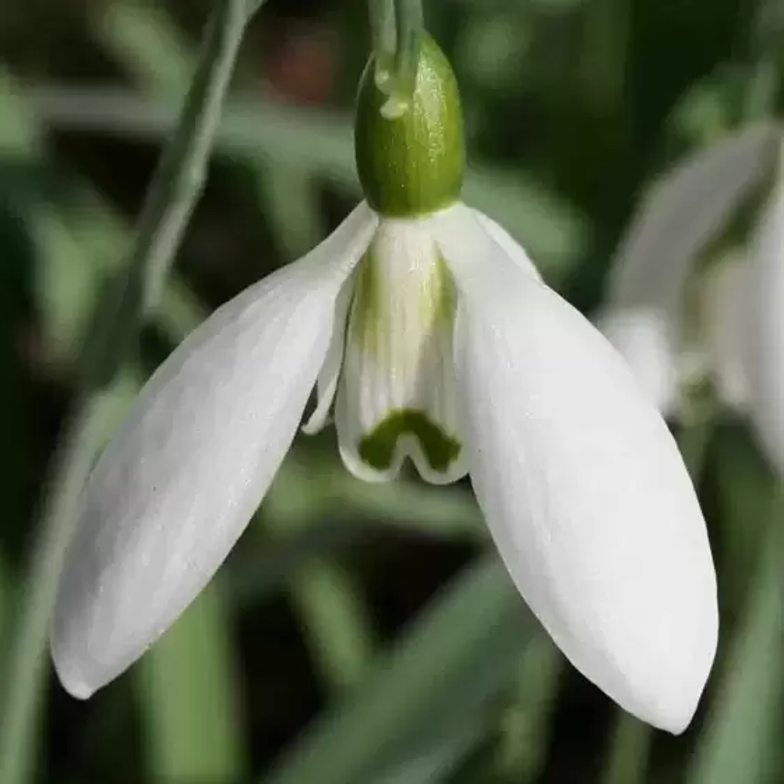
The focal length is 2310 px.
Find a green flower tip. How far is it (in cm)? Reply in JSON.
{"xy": [412, 140], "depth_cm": 8.9}
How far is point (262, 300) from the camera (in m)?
0.09
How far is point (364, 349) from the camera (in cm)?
9.4
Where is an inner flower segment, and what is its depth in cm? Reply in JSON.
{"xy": [401, 360], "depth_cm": 9.4}
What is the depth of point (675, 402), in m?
0.14
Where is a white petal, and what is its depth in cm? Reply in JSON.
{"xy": [581, 487], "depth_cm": 8.6}
